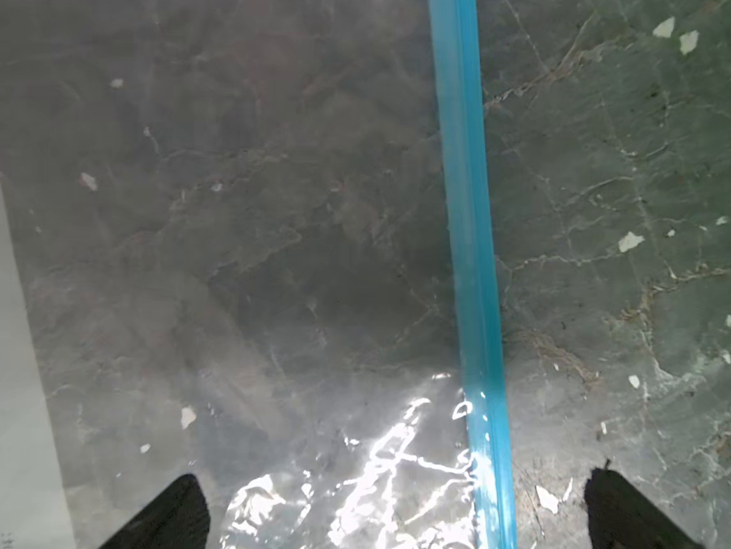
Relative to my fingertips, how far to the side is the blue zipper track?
My estimate is 21 millimetres to the right.

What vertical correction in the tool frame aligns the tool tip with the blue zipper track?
29 millimetres up in the wrist view.

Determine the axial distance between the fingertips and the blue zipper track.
Approx. 42 millimetres.

